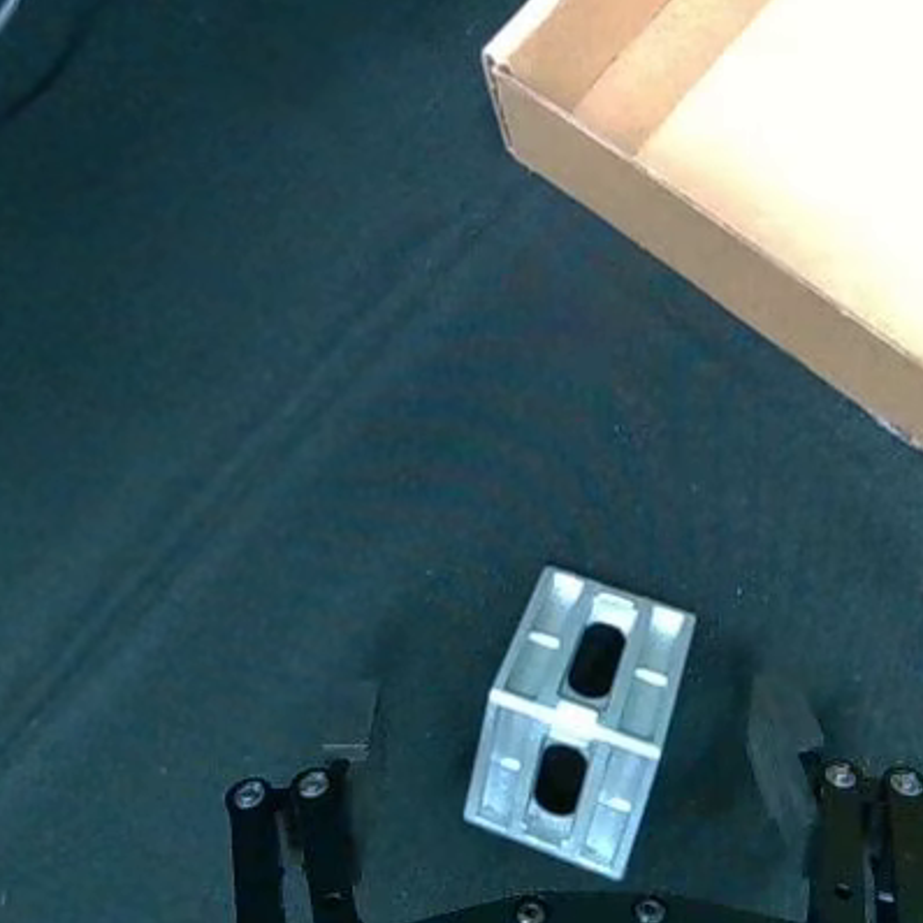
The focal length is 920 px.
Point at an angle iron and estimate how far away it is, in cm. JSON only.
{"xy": [583, 740], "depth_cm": 16.7}
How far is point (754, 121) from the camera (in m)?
0.23
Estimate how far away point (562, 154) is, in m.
0.21
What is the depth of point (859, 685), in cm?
19.1
